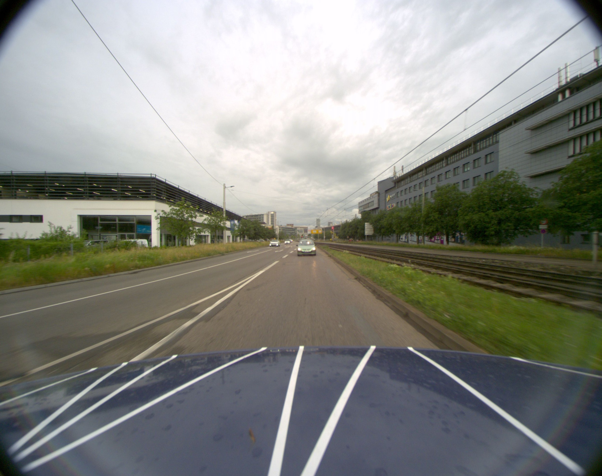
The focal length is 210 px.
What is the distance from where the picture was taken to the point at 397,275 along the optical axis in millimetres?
7239

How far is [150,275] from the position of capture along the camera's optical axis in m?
11.5

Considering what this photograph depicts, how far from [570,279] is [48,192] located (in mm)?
70291

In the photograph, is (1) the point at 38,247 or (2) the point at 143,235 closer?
(1) the point at 38,247

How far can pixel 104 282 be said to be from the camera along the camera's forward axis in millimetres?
9851

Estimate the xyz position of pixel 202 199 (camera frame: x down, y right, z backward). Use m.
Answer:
(-10.87, -26.27, -55.65)

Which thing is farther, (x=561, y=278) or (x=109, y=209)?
(x=109, y=209)

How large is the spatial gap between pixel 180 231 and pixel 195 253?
11.1ft

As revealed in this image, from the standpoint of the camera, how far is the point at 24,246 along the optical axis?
44.9 feet

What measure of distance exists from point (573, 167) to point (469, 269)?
17336 mm

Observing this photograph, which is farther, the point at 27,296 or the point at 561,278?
the point at 561,278

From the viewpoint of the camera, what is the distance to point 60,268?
984 centimetres

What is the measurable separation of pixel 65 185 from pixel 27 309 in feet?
158

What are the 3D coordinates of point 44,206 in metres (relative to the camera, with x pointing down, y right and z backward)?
(-5.56, -42.11, -34.53)

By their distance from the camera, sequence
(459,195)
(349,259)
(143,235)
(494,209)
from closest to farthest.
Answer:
1. (349,259)
2. (494,209)
3. (459,195)
4. (143,235)

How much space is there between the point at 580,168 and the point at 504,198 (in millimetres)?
11912

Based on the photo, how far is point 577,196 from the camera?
19.8 meters

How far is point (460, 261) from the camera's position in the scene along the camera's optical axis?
13966 mm

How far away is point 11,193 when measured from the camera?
37.7 metres

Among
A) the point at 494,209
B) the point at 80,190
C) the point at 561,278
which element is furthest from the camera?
the point at 80,190

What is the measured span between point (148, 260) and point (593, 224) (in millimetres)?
32268

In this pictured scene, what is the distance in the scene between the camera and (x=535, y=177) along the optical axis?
31093 mm

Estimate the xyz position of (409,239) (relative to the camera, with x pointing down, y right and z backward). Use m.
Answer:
(-0.42, 34.29, -67.61)
